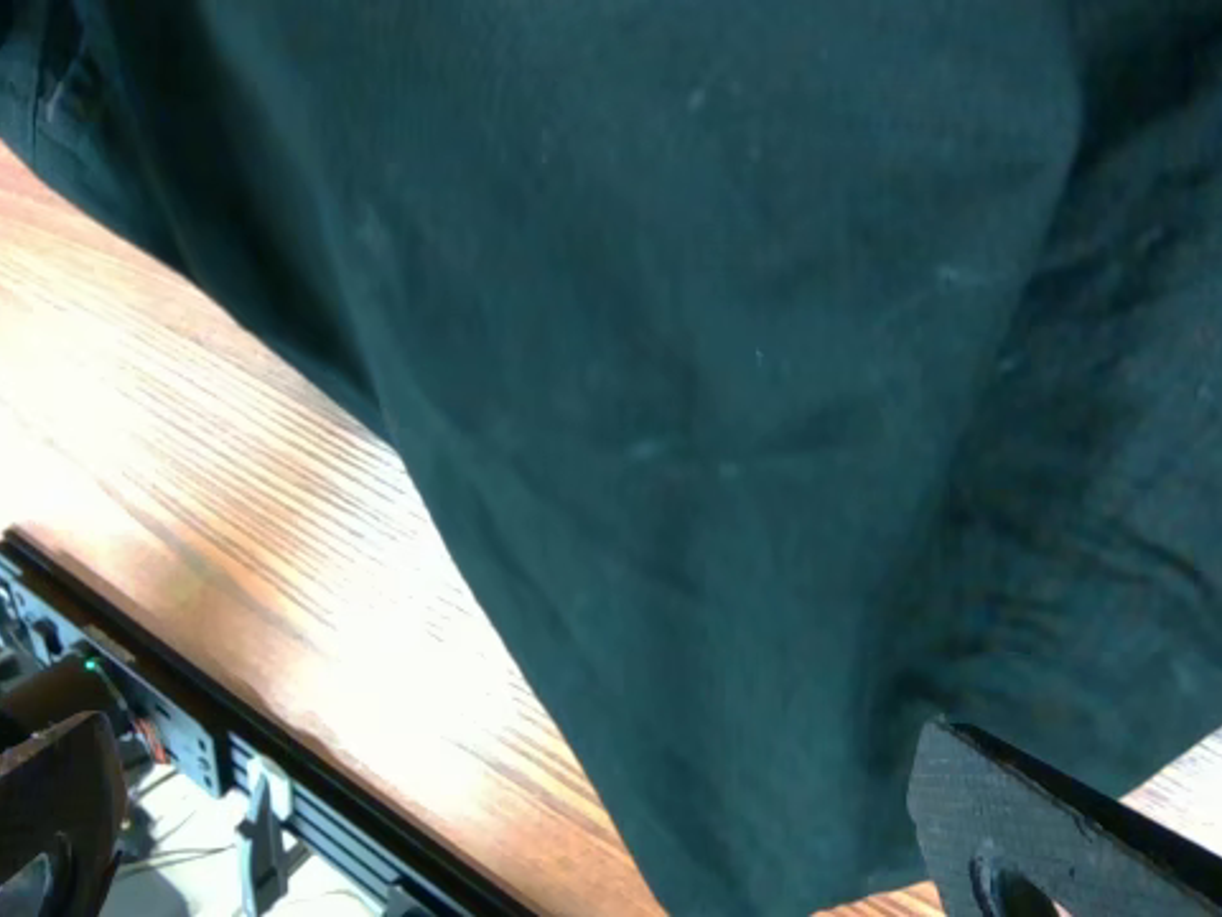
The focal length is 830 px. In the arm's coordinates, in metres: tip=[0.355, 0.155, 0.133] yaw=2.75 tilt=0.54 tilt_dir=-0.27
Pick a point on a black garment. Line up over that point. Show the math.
Black garment: at (823, 306)
Spot straight below the gripper: (822, 383)
Gap right in the picture ≈ -0.003 m
Gap up in the picture ≈ 0.018 m
Picture right, in the arm's axes = (cos(yaw), sin(yaw)) = (cos(2.75), sin(2.75)) = (-0.924, 0.382)
Picture up, in the arm's axes = (-sin(yaw), cos(yaw)) = (-0.382, -0.924)
Move = gap right · picture right + gap up · picture up = -0.003 · (-0.924, 0.382) + 0.018 · (-0.382, -0.924) = (-0.004, -0.018) m
New position = tip + move = (0.355, 0.155) + (-0.004, -0.018) = (0.351, 0.137) m
Length of the move = √((-0.004)² + (-0.018)²) = 0.018 m
Lined up before the move (within 0.02 m)? 0.018 < 0.02, so yes
